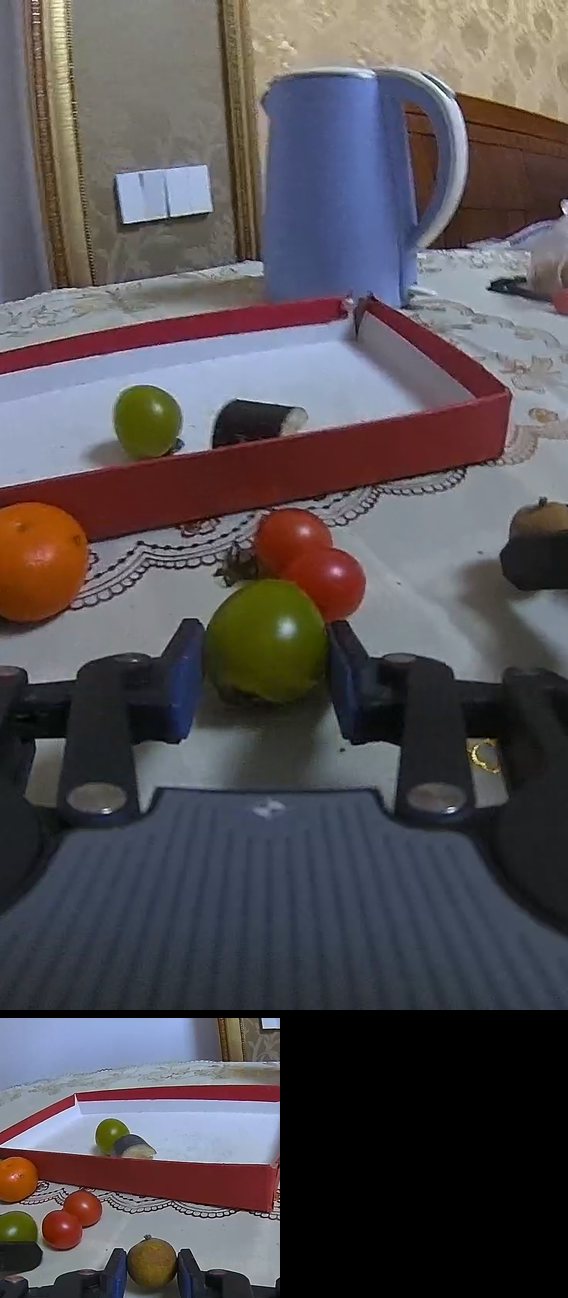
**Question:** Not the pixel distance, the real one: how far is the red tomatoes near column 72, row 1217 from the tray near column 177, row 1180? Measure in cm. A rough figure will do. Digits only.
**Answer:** 8

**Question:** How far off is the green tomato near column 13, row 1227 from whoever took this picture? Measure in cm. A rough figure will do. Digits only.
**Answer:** 20

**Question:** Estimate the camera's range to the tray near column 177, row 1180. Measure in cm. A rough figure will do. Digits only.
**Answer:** 23

